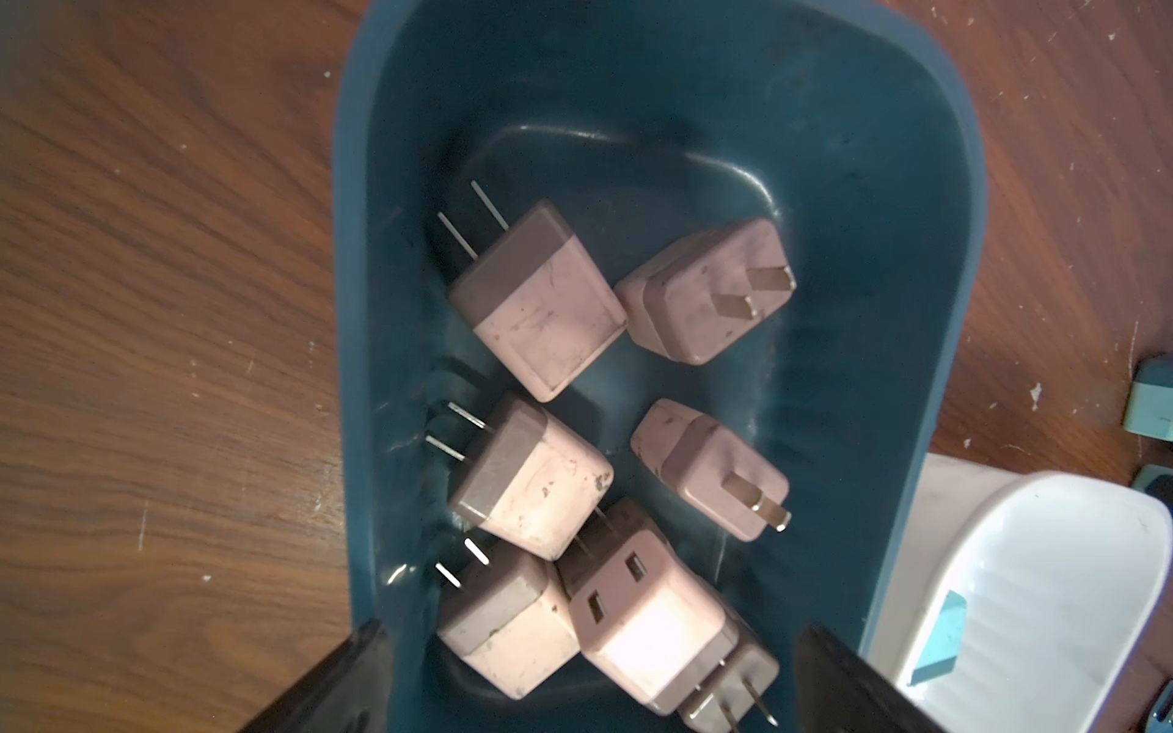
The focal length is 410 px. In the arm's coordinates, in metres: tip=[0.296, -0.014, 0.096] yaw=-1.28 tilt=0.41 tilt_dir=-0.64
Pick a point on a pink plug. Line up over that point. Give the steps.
Pink plug: at (694, 454)
Where the gripper would land: (542, 509)
Offset right in the image ≈ 0.046 m
Offset up in the image ≈ 0.019 m
Image right, in the arm's axes = (cos(yaw), sin(yaw)) = (cos(-1.28), sin(-1.28)) = (0.287, -0.958)
Image up, in the arm's axes = (-sin(yaw), cos(yaw)) = (0.958, 0.287)
Move = offset right * image right + offset up * image up = 0.046 * (0.287, -0.958) + 0.019 * (0.958, 0.287) = (0.031, -0.039) m
Target = tip + move = (0.296, -0.014) + (0.031, -0.039) = (0.327, -0.053) m
Length of the move = sqrt(0.031^2 + (-0.039)^2) = 0.050 m
Lined up before moving (within 0.02 m)? 0.050 >= 0.02, so no
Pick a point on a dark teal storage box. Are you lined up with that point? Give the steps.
Dark teal storage box: at (682, 115)
Where the gripper would land: (542, 509)
Offset right in the image ≈ 0.053 m
Offset up in the image ≈ 0.118 m
Image right, in the arm's axes = (cos(yaw), sin(yaw)) = (cos(-1.28), sin(-1.28)) = (0.287, -0.958)
Image up, in the arm's axes = (-sin(yaw), cos(yaw)) = (0.958, 0.287)
Move = offset right * image right + offset up * image up = 0.053 * (0.287, -0.958) + 0.118 * (0.958, 0.287) = (0.128, -0.017) m
Target = tip + move = (0.296, -0.014) + (0.128, -0.017) = (0.424, -0.031) m
Length of the move = sqrt(0.128^2 + (-0.017)^2) = 0.129 m
Lined up (within 0.02 m)? 0.129 >= 0.02, so no
